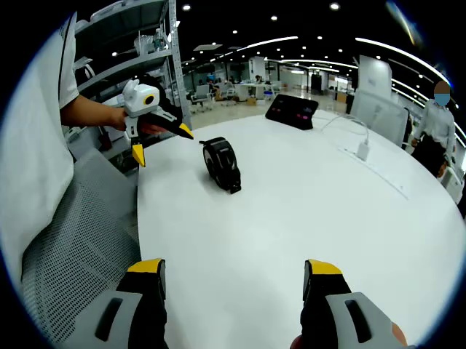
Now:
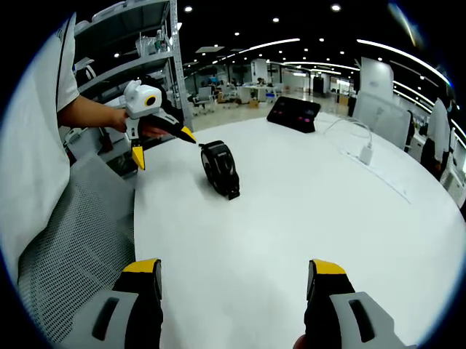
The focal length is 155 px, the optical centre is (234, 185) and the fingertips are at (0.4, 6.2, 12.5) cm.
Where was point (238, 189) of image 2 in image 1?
[240, 184]
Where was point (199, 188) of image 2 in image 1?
[201, 184]
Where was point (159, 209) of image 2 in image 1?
[161, 205]
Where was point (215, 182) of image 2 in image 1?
[218, 177]
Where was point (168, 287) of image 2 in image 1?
[170, 286]
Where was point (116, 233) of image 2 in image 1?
[120, 230]
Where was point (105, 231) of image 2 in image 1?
[108, 228]
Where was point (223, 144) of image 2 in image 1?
[225, 140]
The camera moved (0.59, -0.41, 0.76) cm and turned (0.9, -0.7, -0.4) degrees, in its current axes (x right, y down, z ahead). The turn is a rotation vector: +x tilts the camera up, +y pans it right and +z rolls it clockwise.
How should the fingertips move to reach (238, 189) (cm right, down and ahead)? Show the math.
In image 1: (240, 184)
Lens distortion: small
With the camera's turn undone = (240, 184) rotated by (-0.9, 0.7, 0.4) degrees = (242, 186)
Parallax in x = 242 - 238 = 4 px, too small to triangulate
Estimated depth: about 27.9 cm
Right of the camera: about 0.8 cm
Down from the camera: about 0.9 cm
From the fingertips = (right, down, depth) - fingertips = (0.8, 0.9, 27.9) - (0.4, 6.2, 12.5) = (0.4, -5.3, 15.4) cm
Is that point where the fingertips would close? no
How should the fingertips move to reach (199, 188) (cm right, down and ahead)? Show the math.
In image 1: (201, 184)
Lens distortion: small
With the camera's turn undone = (201, 184) rotated by (-0.9, 0.7, 0.4) degrees = (203, 186)
Parallax in x = 203 - 199 = 4 px, too small to triangulate
Estimated depth: about 31.4 cm
Right of the camera: about -7.4 cm
Down from the camera: about 0.8 cm
From the fingertips = (right, down, depth) - fingertips = (-7.4, 0.8, 31.4) - (0.4, 6.2, 12.5) = (-7.8, -5.4, 18.9) cm
Is that point where the fingertips would close? no
